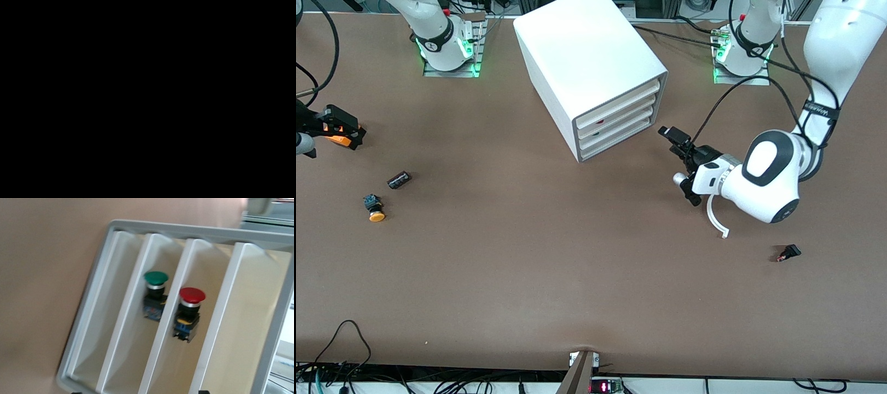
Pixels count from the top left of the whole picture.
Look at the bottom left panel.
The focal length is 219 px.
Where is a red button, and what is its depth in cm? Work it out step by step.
Location: (191, 300)
Edge pixels: (180, 295), (205, 295)
Size in the image = 205 − 180 = 25 px
True size ≈ 3.6 cm
Depth = focal length × true size / size in the image = 219 × 3.6 / 25 = 31.5 cm
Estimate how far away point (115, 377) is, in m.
0.337
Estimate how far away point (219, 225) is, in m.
0.941
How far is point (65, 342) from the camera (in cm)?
36.0
